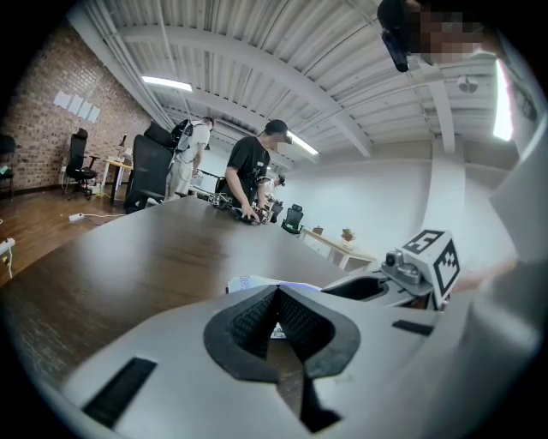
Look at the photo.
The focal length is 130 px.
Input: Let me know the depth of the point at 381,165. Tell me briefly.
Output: Depth: 200 cm.
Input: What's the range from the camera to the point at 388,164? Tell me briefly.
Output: About 188 cm.
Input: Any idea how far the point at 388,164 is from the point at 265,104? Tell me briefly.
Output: Somewhere around 282 cm.
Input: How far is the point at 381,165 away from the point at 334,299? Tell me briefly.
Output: It comes to 302 cm.
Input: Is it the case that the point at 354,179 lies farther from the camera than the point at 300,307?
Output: yes
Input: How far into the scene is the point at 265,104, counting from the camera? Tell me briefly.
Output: About 227 cm.
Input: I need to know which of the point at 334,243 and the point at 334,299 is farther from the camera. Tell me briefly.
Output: I think the point at 334,243.
